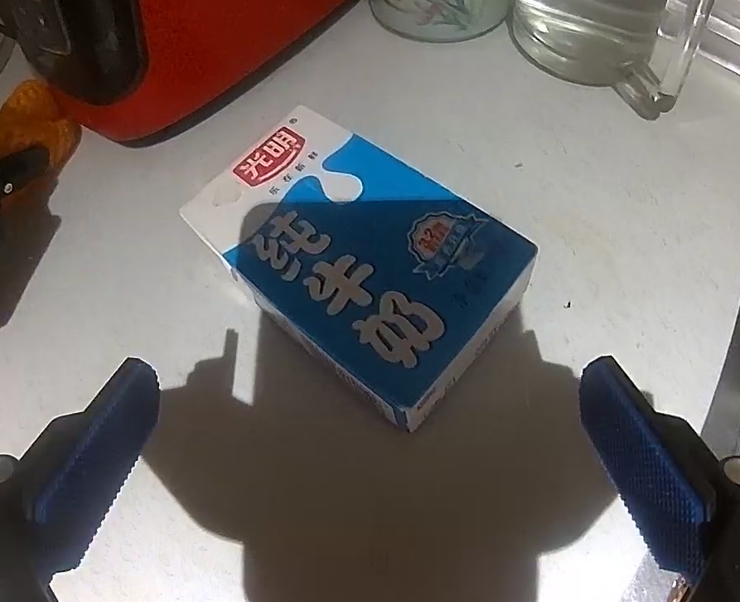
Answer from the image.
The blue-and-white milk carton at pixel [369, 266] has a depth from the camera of 14.7 cm.
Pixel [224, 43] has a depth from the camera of 21.2 cm.
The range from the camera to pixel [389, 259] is 14.7 cm.
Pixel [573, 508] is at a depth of 14.9 cm.
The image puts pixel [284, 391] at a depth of 17.7 cm.
